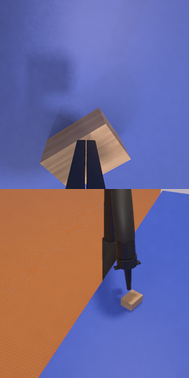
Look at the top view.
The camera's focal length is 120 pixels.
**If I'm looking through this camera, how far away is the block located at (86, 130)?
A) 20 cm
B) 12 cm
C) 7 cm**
B

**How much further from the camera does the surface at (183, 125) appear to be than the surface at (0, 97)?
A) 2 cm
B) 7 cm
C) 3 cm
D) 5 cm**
D

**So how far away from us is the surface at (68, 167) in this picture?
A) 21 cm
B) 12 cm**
B

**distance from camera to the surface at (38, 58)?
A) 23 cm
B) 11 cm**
B

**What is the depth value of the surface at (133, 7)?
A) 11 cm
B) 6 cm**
A

